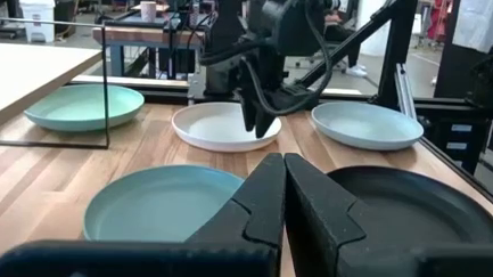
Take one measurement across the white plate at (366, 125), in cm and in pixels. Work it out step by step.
True span ≈ 19.4 cm
Opposite edges: (312, 115), (421, 137)
Apparent span = sqrt((421 - 312)^2 + (137 - 115)^2) = 111 px
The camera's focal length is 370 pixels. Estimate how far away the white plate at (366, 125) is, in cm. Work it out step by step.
Distance = focal length * true span / apparent span = 370 * 19.4 / 111 = 64.7 cm
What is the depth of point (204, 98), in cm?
75.9
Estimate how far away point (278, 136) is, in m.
0.644
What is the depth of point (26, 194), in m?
0.425
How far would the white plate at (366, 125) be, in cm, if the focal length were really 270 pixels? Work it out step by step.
Distance = focal length * true span / apparent span = 270 * 19.4 / 111 = 47.2 cm
